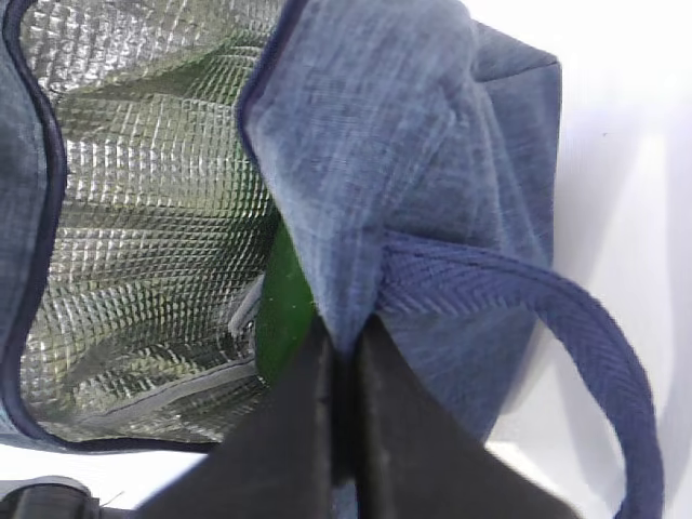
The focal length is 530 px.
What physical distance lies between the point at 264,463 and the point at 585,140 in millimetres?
224

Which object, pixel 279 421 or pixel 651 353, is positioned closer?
pixel 279 421

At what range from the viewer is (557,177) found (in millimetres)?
250

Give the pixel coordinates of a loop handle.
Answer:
(541,308)

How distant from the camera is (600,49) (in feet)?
0.815

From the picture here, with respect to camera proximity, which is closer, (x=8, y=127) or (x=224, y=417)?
(x=8, y=127)

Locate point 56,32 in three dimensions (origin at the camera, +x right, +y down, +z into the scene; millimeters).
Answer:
(-101, -72, 186)

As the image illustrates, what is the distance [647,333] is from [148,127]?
0.683 ft

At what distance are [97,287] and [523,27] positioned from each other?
0.261 m

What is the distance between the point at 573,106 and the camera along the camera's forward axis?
10.00 inches

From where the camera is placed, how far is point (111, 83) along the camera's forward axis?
8.11 inches

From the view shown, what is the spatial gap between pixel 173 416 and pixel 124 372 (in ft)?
0.093

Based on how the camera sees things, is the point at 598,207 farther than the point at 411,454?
Yes

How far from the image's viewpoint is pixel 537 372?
23.0 cm

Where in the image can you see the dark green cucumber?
(283,304)

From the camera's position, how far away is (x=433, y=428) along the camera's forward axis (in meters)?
0.075

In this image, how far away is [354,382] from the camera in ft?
0.325

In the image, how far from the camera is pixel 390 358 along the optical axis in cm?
9.5

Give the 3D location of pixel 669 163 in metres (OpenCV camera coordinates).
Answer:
(0.122, -0.029, 0.204)
